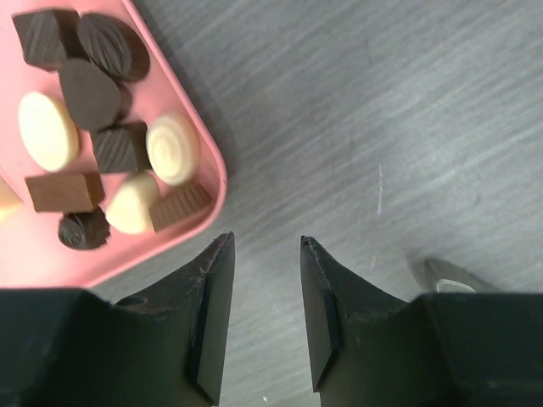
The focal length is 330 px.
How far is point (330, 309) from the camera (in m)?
0.07
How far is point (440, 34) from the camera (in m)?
0.15
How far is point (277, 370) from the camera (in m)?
0.22
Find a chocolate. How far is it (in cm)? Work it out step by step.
Location: (112, 44)
Endpoints: (97, 65), (130, 27)
Size in pixels = sqrt((130 - 97)^2 + (65 - 27)^2) = 50 px
Physical size ≈ 2.4 cm
Depth = focal length * physical size / size in pixels = 330 * 2.4 / 50 = 15.8 cm
